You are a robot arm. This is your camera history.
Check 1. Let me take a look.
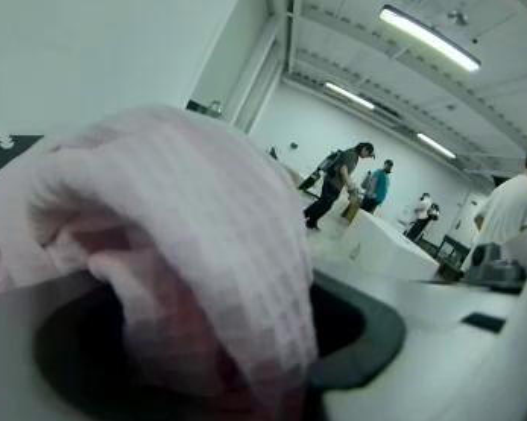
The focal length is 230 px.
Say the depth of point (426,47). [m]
2.2 m.
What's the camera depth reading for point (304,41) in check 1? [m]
3.3 m.
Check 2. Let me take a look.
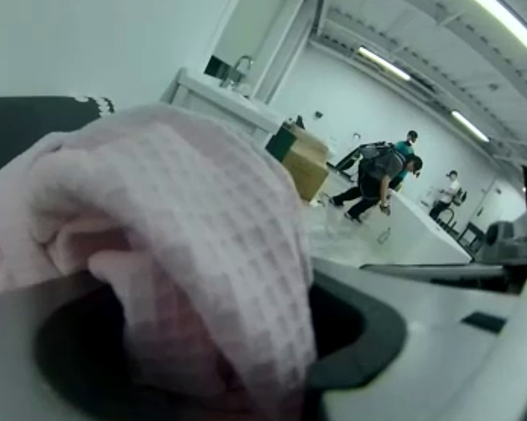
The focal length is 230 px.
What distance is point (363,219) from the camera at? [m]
3.4 m.
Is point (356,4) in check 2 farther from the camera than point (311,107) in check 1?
No.
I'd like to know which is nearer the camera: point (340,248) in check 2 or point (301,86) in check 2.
Point (340,248) in check 2.
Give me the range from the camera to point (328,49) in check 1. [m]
3.3 m.
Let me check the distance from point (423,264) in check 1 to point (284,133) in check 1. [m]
3.3 m.
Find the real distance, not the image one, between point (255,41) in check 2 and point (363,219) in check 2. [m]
2.8 m.
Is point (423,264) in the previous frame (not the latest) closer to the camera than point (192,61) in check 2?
No.
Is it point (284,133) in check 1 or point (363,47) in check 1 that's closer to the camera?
Point (363,47) in check 1.
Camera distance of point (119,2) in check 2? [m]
0.3 m.
